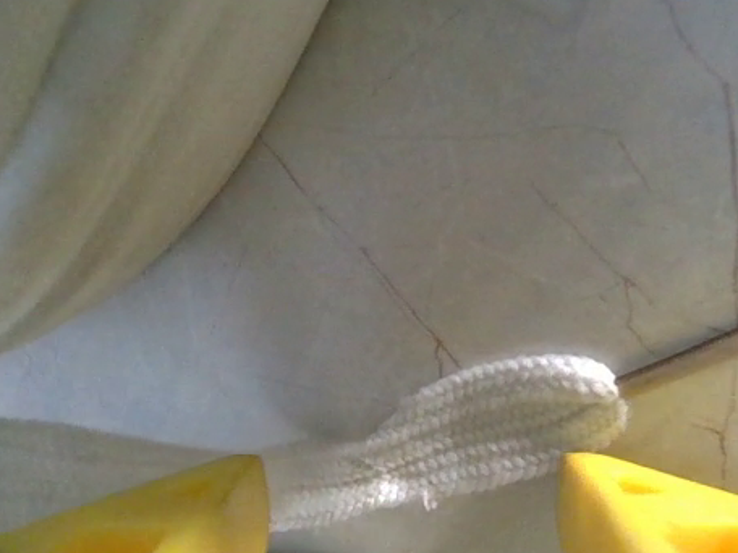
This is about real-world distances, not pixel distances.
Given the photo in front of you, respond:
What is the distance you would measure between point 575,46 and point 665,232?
0.02m

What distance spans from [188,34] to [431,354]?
0.06m

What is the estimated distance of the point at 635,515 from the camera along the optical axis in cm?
7.0

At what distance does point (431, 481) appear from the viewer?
104 mm

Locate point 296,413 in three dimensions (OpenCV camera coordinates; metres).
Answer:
(-0.013, 0.024, 0.116)

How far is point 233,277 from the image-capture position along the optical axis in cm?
10.8

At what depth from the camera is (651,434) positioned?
0.09 meters

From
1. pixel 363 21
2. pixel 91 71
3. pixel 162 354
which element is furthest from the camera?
pixel 162 354

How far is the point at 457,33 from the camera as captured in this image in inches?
2.90

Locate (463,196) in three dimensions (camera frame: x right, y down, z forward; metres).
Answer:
(0.012, -0.011, 0.083)

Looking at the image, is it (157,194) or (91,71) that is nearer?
(91,71)

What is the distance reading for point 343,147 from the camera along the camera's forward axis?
8.7cm

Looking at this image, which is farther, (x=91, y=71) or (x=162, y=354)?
(x=162, y=354)

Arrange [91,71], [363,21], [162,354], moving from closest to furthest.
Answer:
[91,71] < [363,21] < [162,354]

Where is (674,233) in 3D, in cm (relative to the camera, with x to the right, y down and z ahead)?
(3.6, -0.5, 7.3)

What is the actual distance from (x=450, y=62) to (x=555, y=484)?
6.4cm

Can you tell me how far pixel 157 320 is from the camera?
4.79 inches

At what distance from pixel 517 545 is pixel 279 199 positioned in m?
0.07

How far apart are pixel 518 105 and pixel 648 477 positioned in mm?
50

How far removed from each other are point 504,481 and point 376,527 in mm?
32

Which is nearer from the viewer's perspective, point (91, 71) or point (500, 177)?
point (91, 71)

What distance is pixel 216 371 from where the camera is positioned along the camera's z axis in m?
0.12

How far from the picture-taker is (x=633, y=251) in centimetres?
7.6
